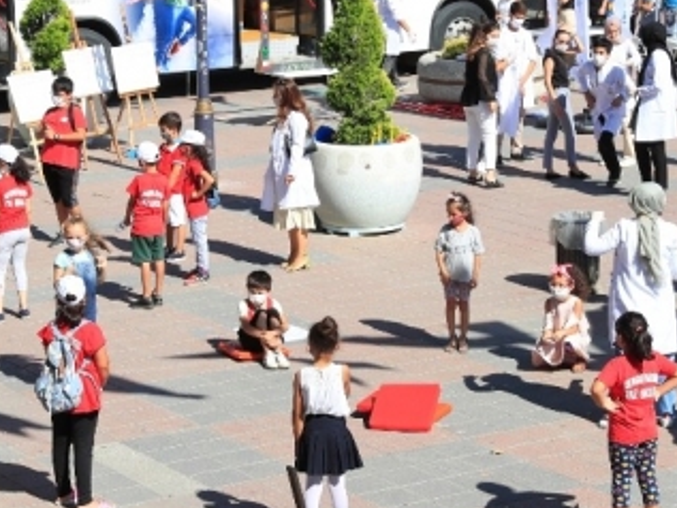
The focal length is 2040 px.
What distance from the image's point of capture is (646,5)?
30306 mm

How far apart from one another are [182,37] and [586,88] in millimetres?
7356

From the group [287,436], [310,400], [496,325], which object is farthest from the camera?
[496,325]

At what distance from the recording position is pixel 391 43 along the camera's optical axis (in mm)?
26420

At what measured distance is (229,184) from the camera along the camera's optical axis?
2058 cm

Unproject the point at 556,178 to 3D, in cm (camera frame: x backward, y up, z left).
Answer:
(-2044, 76, -218)

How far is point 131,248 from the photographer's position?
1642cm

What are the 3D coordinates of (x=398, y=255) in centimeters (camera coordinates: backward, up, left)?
(-1757, -1, -51)

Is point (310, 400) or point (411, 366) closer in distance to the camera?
point (310, 400)

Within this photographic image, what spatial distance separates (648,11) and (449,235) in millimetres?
14716

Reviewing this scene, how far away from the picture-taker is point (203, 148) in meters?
16.6

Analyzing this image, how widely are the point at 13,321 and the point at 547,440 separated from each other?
4812 mm

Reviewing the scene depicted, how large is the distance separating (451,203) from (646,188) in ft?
5.33

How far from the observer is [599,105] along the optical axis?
63.6 feet

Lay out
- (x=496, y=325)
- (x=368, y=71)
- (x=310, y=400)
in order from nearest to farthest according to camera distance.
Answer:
(x=310, y=400) < (x=496, y=325) < (x=368, y=71)

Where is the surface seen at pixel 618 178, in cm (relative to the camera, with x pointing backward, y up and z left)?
(-1985, 74, -272)

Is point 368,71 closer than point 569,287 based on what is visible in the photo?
No

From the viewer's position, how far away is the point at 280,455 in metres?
12.4

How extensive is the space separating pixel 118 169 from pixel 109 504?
1025 centimetres

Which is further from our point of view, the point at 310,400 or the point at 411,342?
the point at 411,342

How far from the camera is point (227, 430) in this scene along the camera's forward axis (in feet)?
42.4

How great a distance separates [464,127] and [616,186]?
4.01 metres

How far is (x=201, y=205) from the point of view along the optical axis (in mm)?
16365
